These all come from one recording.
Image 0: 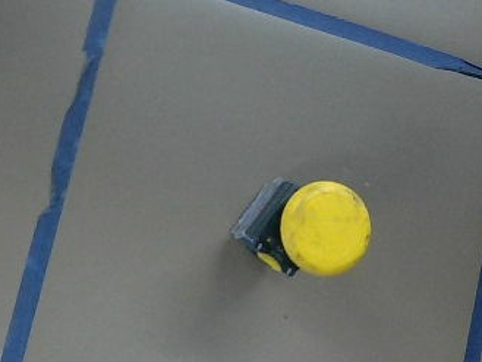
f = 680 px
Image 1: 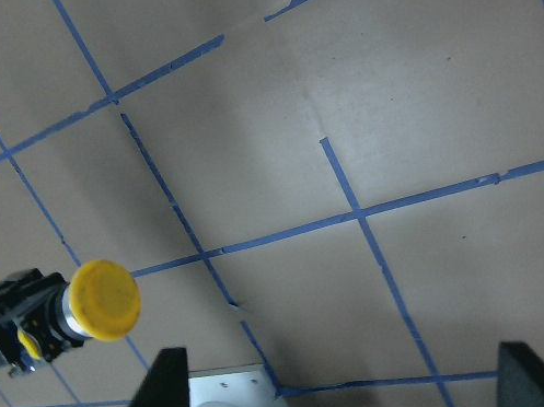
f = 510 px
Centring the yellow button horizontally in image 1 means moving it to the right.
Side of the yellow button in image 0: right.
